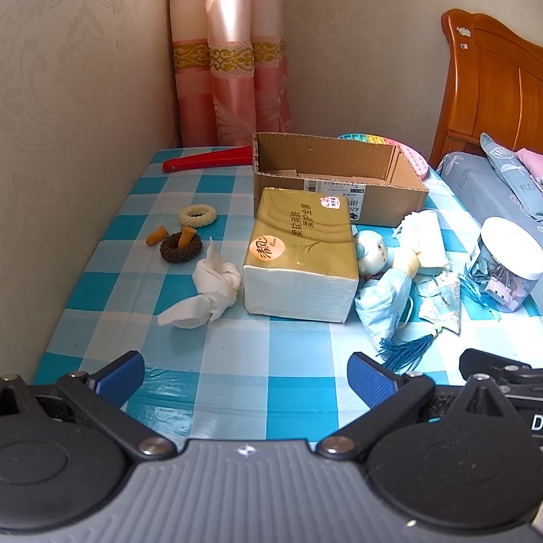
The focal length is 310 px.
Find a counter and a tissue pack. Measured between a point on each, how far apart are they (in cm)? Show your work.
Counter: at (216, 368), depth ~ 25.1 cm
Tissue pack: at (302, 251), depth ~ 25.7 cm
Gap in the image plane ~ 12.0 cm
Depth gap = 25.7 - 25.1 = 0.6 cm
Total distance = sqrt(gap in the image plane**2 + depth gap**2) = sqrt(12.0**2 + 0.6**2) = 12.0 cm
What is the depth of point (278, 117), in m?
0.701
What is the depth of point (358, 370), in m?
0.125
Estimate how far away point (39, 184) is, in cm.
24.1
